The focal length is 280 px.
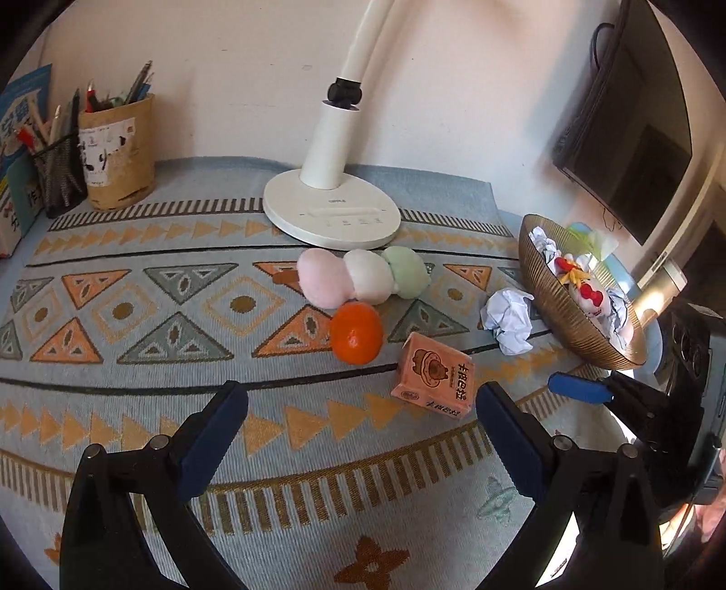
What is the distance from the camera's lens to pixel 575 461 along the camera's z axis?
0.051m

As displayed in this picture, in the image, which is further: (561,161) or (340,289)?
(561,161)

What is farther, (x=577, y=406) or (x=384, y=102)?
(x=384, y=102)

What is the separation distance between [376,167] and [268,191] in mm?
187

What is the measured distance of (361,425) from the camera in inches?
6.40

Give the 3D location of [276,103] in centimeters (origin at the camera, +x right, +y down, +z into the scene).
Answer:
(-10.3, -24.6, 26.9)

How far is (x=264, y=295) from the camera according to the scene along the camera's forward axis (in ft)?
0.673

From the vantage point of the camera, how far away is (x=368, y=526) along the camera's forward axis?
4.73 inches

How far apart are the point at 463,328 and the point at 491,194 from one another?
34.6 centimetres

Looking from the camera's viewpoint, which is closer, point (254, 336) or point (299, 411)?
point (299, 411)

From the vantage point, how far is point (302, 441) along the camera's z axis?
14.5cm

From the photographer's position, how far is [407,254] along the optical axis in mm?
234

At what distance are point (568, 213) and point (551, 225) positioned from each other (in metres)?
0.376

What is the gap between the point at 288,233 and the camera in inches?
9.85

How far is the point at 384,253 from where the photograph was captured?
238mm

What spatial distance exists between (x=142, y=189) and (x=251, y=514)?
331 millimetres

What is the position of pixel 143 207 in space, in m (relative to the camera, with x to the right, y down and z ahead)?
(-0.239, -0.105, 0.226)

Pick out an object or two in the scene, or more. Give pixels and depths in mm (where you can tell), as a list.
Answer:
- crumpled paper ball (509, 319): 219 mm
- pink carton (434, 382): 174 mm
- pink-white-green plush dumpling toy (363, 278): 212 mm
- dark monitor (635, 150)
- gold ribbed bowl (551, 297): 238 mm
